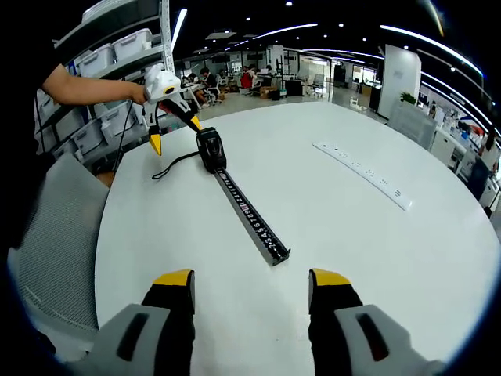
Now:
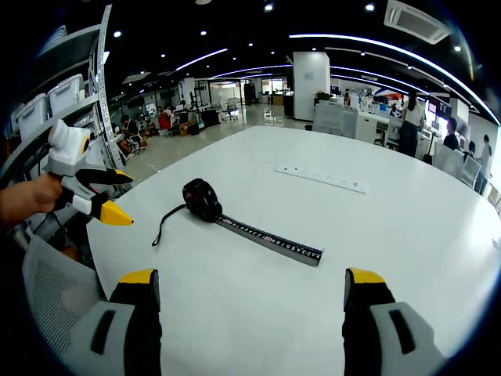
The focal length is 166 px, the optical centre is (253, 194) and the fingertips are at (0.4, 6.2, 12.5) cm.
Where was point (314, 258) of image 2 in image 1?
[274, 257]
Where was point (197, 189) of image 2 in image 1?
[203, 136]
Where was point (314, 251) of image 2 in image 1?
[279, 246]
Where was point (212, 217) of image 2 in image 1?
[213, 168]
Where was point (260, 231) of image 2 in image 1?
[243, 196]
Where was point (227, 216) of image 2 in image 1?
[226, 171]
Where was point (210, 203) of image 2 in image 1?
[212, 153]
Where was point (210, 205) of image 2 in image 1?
[212, 155]
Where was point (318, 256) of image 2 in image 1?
[281, 256]
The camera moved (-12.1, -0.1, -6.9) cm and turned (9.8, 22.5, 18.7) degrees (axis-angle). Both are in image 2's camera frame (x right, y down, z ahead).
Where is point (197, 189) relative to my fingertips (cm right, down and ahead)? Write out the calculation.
In image 1: (203, 136)
Lens distortion: small
With the camera's turn undone = (203, 136) rotated by (-9.8, -22.5, -18.7) degrees = (106, 191)
Shift in x = 106 - 197 = -91 px
Pixels from centre = 106 - 253 = -147 px
Depth = (focal length · move right - pixels from centre · move ahead) / shift = (166 · (-12.1) - (-147) · (-6.9)) / (-91) = (-2008.6 - 1014.3) / (-91) = -3022.9 / (-91) = 33.2 cm
Right of the camera ≈ -11.7 cm
Down from the camera ≈ -1.1 cm
Offset = (right, down, depth) - fingertips = (-11.7, -1.1, 33.2) - (0.4, 6.2, 12.5) = (-12.1, -7.3, 20.7) cm
If I closed now, would that point be between the fingertips? no
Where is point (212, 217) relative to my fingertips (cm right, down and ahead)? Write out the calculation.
In image 1: (213, 168)
Lens distortion: small
With the camera's turn undone = (213, 168) rotated by (-9.8, -22.5, -18.7) degrees = (131, 223)
Shift in x = 131 - 212 = -81 px
Pixels from centre = 131 - 253 = -122 px
Depth = (focal length · move right - pixels from centre · move ahead) / shift = (166 · (-12.1) - (-122) · (-6.9)) / (-81) = (-2008.6 - 841.8) / (-81) = -2850.4 / (-81) = 35.2 cm
Right of the camera ≈ -9.0 cm
Down from the camera ≈ 5.0 cm
Offset = (right, down, depth) - fingertips = (-9.0, 5.0, 35.2) - (0.4, 6.2, 12.5) = (-9.4, -1.2, 22.7) cm
If I closed now, would that point be between the fingertips? no
